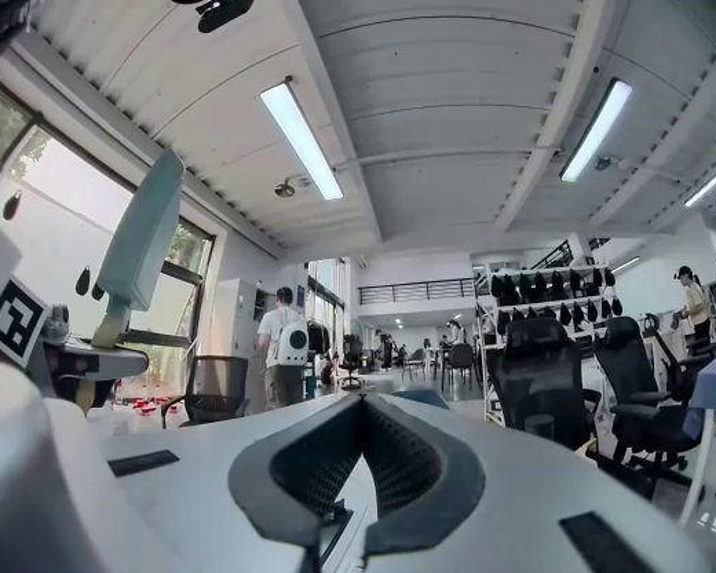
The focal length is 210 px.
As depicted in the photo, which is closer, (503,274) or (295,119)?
(295,119)

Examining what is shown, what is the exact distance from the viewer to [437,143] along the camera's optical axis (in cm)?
177.0

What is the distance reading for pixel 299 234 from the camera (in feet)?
11.315

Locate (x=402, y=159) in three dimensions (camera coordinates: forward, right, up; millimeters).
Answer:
(1976, 462, 1341)

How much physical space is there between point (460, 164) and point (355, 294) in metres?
3.569

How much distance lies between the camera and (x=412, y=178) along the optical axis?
2238 millimetres

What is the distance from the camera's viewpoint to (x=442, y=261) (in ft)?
15.248

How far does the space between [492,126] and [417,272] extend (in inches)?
136.48

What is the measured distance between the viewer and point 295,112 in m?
1.161

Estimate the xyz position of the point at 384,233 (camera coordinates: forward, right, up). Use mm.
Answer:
(3371, 441, 880)

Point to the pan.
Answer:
[142,245]

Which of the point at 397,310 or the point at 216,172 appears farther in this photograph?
the point at 397,310

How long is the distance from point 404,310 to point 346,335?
1423 mm

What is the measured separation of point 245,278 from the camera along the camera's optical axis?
115.58 inches

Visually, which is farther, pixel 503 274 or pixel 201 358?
pixel 503 274

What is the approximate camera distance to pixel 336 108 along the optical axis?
4.229 feet

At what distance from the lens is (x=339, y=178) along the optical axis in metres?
2.257

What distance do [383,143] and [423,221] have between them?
150.9 cm
